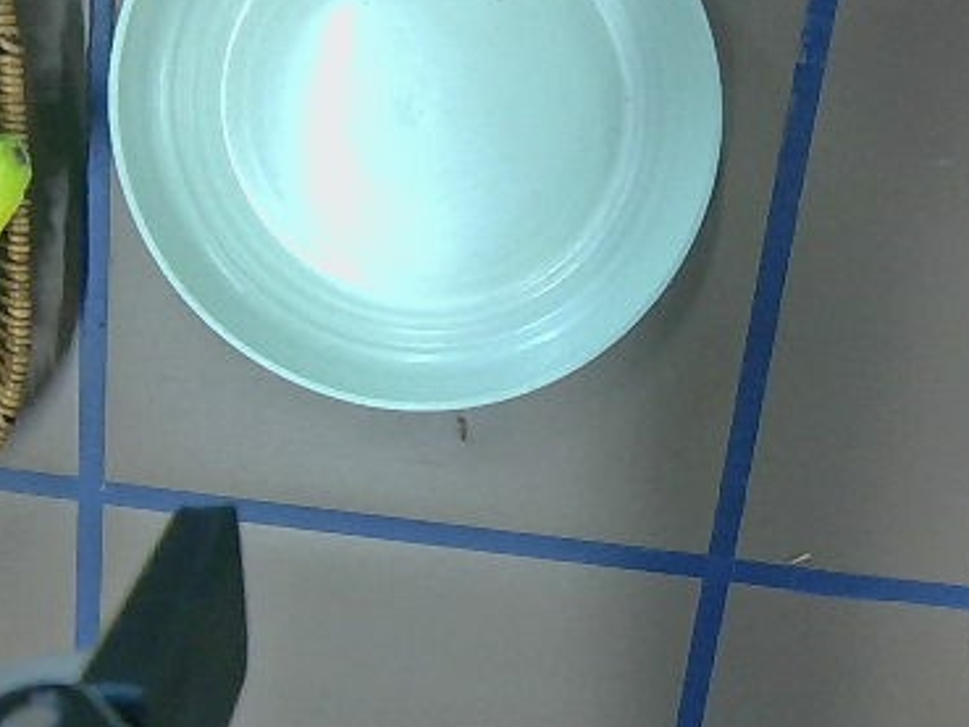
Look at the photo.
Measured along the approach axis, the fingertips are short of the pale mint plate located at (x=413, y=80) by 264 mm.
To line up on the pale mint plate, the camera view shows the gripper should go up.
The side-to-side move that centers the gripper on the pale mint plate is 53 mm left.
